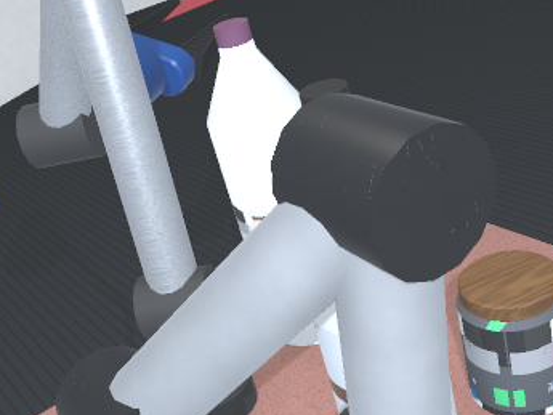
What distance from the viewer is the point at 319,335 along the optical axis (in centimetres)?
55.7

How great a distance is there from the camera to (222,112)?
2.276 feet

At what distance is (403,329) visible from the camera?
14.65 inches

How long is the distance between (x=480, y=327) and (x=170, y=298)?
0.248 meters

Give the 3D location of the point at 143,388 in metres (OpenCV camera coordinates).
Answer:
(-0.074, 0.101, 0.445)

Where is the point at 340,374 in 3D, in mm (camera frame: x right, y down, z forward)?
(45, 117, 557)

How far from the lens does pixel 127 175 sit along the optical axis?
634mm

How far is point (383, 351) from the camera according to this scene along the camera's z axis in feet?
1.240

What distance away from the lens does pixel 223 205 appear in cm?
280.0

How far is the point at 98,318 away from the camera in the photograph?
2.353 metres

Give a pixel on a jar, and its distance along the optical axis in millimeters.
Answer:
(516, 334), 585 millimeters

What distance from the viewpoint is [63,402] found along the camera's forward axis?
0.496m
